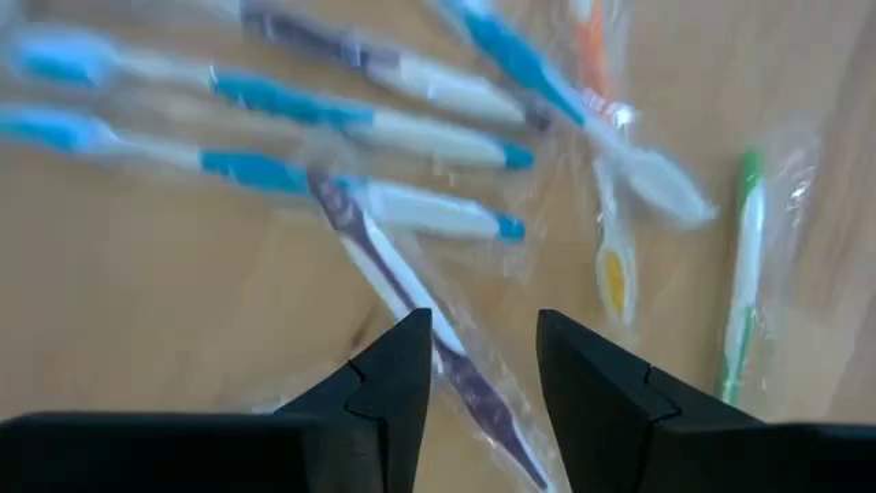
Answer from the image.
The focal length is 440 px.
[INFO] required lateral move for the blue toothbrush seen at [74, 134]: left
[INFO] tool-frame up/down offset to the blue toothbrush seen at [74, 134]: up 0.042 meters
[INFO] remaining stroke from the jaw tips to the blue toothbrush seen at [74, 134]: 0.057 meters
